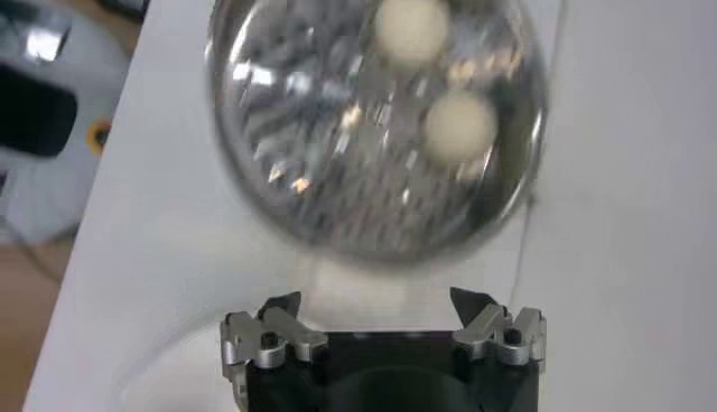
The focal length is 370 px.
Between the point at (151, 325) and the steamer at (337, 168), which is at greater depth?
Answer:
The point at (151, 325).
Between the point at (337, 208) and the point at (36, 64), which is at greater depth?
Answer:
The point at (36, 64).
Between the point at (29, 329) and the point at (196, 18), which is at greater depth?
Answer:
The point at (29, 329).
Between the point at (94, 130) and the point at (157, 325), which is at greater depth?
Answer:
The point at (94, 130).
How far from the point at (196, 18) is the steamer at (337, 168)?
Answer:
0.292 m.
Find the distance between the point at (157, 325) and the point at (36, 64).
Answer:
0.876 m.
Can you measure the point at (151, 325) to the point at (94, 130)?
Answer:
0.703 m.
